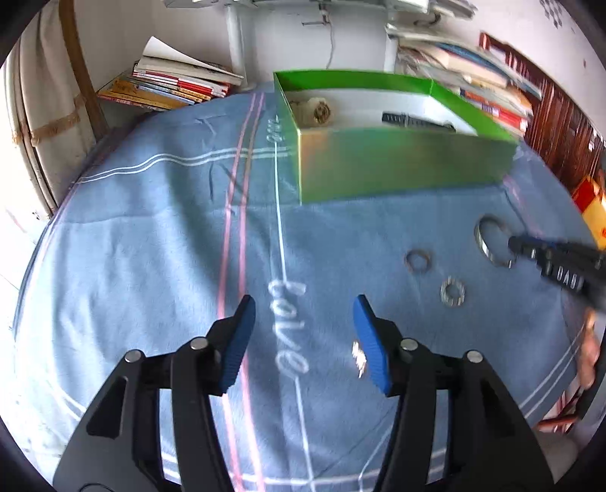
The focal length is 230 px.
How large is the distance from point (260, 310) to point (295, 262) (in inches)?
1.77

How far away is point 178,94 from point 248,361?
47.0cm

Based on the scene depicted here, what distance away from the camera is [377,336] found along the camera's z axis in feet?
0.27

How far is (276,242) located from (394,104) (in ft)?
1.06

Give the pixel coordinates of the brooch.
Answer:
[358, 358]

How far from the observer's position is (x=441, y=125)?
0.849 ft

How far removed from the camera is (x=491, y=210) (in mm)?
203

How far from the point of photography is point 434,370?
5.9cm

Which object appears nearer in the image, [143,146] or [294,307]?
[294,307]

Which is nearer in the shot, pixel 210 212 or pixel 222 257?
pixel 222 257

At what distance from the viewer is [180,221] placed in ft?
0.64

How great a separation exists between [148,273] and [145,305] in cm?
3.0

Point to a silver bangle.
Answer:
(492,242)

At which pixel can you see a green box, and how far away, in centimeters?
(402,167), 18.5 centimeters

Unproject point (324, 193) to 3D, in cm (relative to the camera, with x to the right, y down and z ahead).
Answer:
(1.9, -4.0, 19.8)

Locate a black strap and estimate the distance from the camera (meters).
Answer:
(417, 122), 0.270 meters

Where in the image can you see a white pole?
[237, 42]

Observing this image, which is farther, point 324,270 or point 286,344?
point 324,270

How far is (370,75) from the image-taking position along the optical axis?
279mm

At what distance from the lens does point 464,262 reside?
0.17m

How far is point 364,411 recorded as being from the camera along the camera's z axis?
109mm

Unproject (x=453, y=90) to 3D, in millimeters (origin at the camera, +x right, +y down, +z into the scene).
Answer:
(274, -273, 290)
